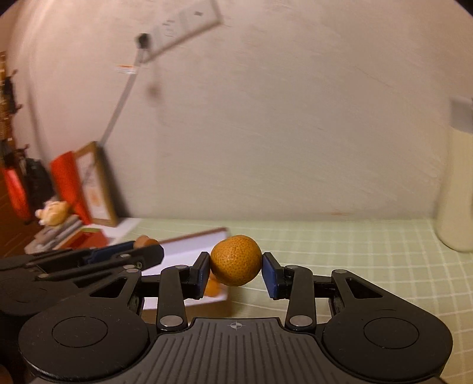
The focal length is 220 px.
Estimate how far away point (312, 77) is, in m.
0.359
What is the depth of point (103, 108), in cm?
62.0
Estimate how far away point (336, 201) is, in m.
0.463
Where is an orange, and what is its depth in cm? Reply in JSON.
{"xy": [235, 259], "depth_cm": 12.5}
